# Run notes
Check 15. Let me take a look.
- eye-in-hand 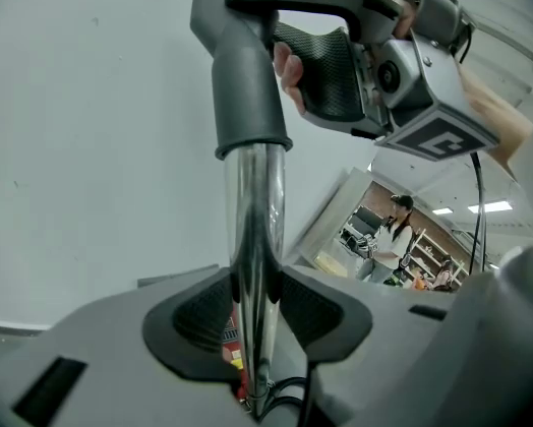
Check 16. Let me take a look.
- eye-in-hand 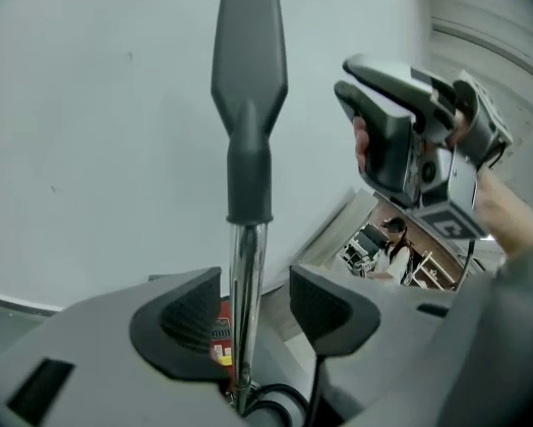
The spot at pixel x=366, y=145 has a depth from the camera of five inches.
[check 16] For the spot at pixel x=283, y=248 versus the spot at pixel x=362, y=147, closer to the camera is the spot at pixel x=362, y=147.
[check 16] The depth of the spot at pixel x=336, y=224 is thirty-seven inches.
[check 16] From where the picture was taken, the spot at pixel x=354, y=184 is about thirty-six inches away.
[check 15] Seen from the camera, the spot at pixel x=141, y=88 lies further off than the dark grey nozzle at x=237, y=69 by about two inches.
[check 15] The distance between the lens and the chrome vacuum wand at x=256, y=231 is four inches.
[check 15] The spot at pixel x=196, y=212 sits thirteen inches from the camera.
